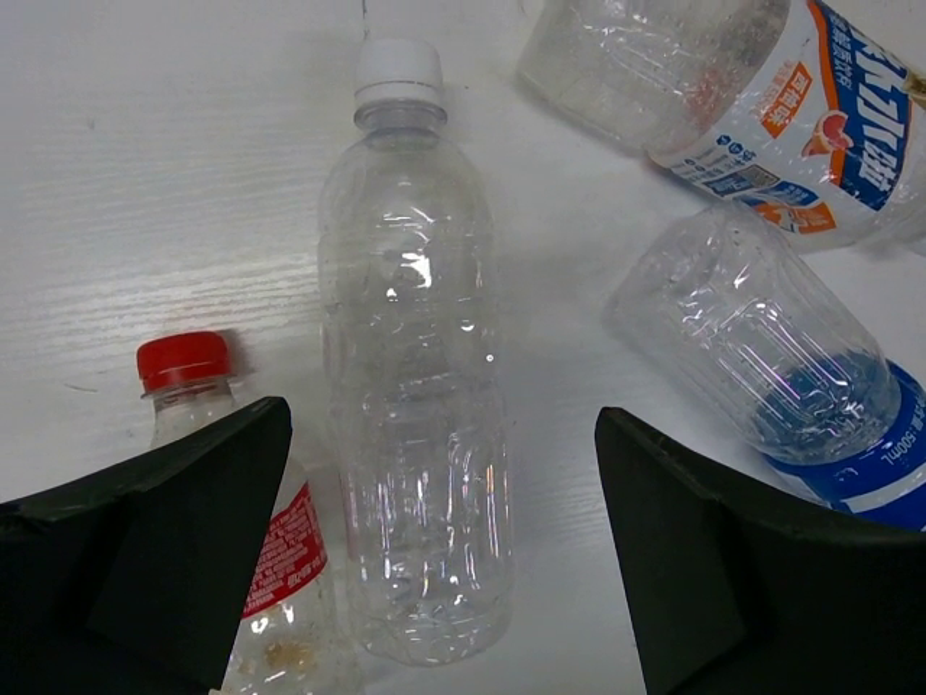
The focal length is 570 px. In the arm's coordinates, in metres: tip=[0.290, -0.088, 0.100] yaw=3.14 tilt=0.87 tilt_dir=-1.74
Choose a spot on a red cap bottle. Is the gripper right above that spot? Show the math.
Red cap bottle: at (185, 361)
Spot straight below the gripper: (408, 387)
Gap right in the image: about -0.078 m
Gap up in the image: about 0.012 m
Image right, in the arm's axes = (cos(yaw), sin(yaw)) = (cos(3.14), sin(3.14)) = (-1.000, 0.002)
Image up, in the arm's axes = (-sin(yaw), cos(yaw)) = (-0.002, -1.000)
Move = gap right * image right + gap up * image up = -0.078 * (-1.000, 0.002) + 0.012 * (-0.002, -1.000) = (0.078, -0.012) m
New position = tip + move = (0.290, -0.088) + (0.078, -0.012) = (0.368, -0.100) m
Length of the move = sqrt(0.078^2 + (-0.012)^2) = 0.079 m
Lined up (within 0.02 m)? 0.079 >= 0.02, so no
